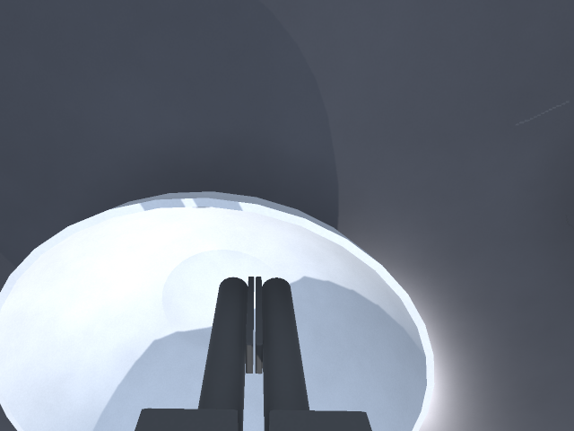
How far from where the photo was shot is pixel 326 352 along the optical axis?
0.681ft

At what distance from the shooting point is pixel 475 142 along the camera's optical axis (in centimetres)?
18.1

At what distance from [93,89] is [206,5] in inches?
2.59

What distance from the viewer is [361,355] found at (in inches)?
7.49

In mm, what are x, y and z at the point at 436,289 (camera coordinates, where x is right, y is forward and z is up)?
(88, 216, -44)

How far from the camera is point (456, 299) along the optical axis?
220mm

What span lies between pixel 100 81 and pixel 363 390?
207mm

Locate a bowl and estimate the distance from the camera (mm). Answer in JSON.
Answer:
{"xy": [155, 308], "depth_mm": 203}

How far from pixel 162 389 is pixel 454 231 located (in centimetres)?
19.9

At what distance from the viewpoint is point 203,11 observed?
0.483 feet

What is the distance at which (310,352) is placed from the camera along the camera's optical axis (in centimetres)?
21.3

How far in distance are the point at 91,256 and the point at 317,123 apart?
0.13m

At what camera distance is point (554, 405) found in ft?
0.86

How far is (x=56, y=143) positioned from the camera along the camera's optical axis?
0.16 meters

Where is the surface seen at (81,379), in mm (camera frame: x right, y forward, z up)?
(-114, 179, -91)
